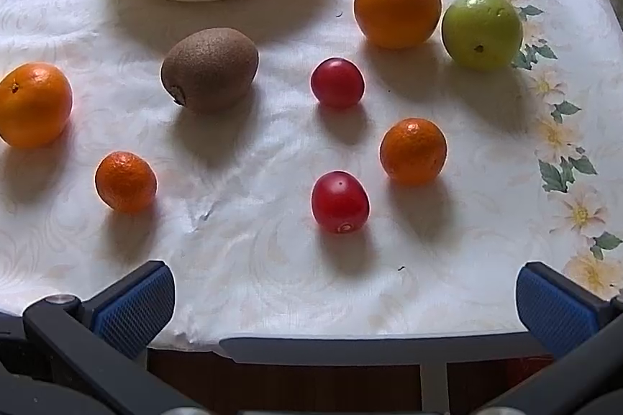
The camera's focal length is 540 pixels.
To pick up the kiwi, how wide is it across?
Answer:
0.059 m
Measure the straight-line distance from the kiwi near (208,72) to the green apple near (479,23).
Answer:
0.167 m
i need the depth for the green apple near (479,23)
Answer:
0.321 m
